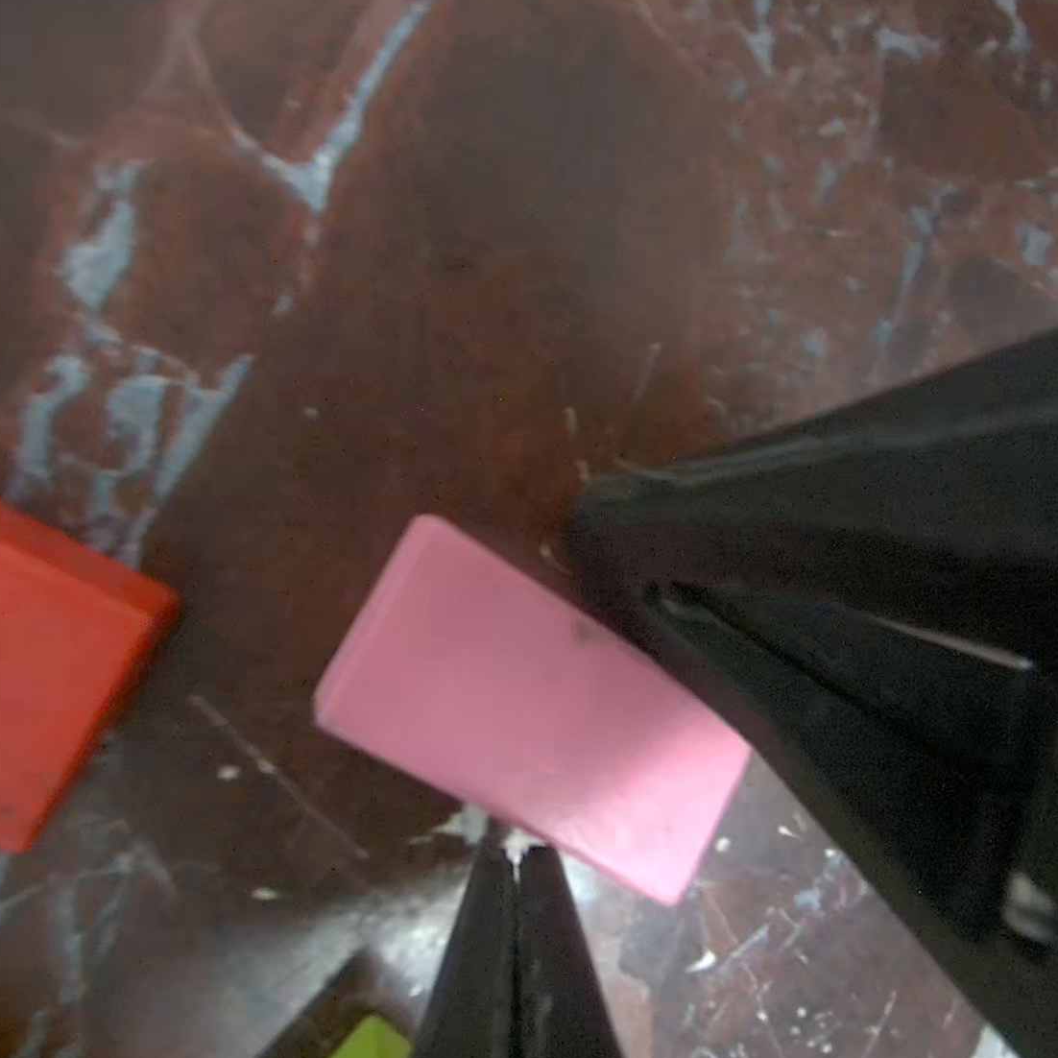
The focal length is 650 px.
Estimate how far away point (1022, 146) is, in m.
0.124
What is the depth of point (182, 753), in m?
0.091
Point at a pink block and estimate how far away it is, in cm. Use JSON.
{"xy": [475, 680], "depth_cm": 8.7}
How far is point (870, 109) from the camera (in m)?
0.114
